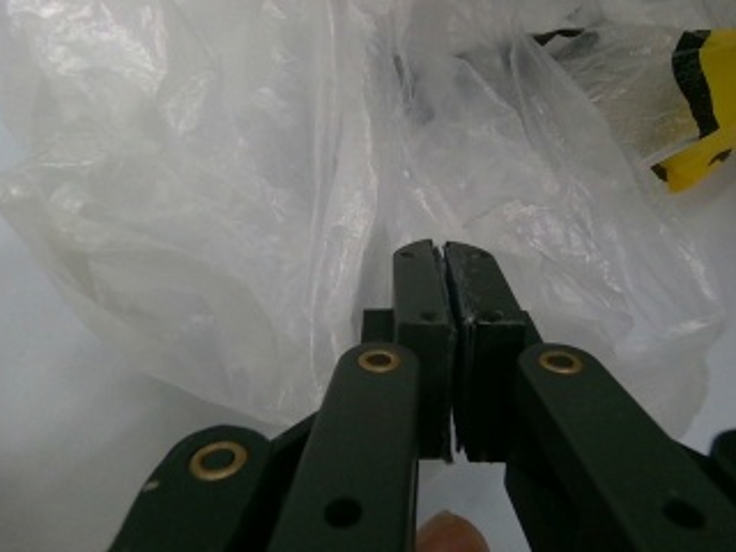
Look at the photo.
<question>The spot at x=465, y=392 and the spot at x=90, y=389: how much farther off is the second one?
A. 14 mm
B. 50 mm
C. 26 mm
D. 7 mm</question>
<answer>C</answer>
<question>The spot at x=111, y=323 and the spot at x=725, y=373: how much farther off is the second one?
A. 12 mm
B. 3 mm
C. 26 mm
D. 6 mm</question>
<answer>C</answer>
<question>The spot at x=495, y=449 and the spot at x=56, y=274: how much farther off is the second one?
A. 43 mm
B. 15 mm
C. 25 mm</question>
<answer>C</answer>
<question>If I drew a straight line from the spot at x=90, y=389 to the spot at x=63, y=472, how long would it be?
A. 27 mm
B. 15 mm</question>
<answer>B</answer>
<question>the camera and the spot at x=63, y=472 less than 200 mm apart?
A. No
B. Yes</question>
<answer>B</answer>
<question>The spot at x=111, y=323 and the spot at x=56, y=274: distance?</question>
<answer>16 mm</answer>
